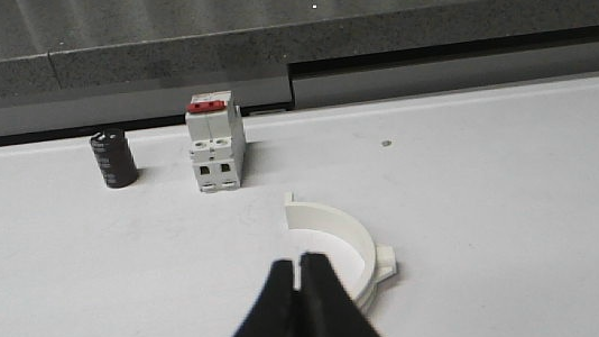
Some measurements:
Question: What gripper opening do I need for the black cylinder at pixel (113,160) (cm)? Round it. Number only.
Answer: 3

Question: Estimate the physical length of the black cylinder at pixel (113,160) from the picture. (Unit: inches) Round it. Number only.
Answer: 2

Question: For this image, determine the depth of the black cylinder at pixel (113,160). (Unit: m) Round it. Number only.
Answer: 0.48

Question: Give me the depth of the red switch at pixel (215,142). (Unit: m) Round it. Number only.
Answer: 0.46

